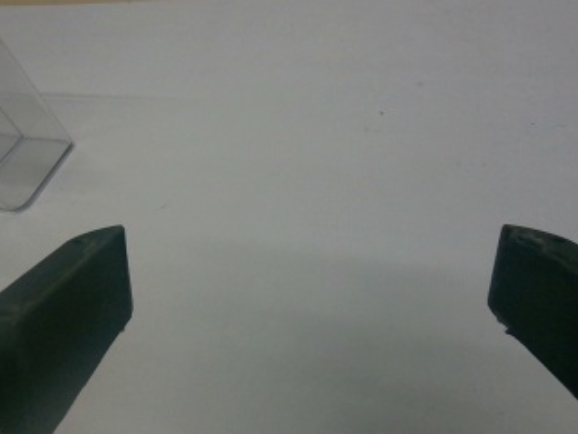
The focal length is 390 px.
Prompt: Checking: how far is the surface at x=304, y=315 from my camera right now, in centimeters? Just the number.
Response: 16.1

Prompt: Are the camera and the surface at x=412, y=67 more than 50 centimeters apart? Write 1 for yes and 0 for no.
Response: 0

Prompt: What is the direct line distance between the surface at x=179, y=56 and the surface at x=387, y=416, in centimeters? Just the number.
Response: 28.2

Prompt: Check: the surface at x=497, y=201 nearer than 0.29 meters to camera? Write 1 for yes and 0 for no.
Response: 1

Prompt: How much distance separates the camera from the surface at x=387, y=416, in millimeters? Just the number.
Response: 135

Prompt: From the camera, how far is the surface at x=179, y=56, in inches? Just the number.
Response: 11.9

